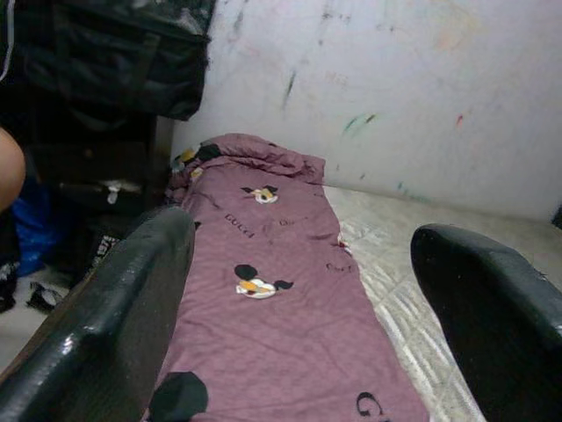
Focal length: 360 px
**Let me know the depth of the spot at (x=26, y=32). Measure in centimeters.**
About 81.9 cm

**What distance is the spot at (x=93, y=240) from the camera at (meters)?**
About 1.017 m

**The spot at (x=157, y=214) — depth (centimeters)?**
About 9.1 cm

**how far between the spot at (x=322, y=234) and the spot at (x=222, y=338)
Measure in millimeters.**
About 494 mm

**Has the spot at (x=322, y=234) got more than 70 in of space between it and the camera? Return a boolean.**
False

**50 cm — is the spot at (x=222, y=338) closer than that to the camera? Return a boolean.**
False

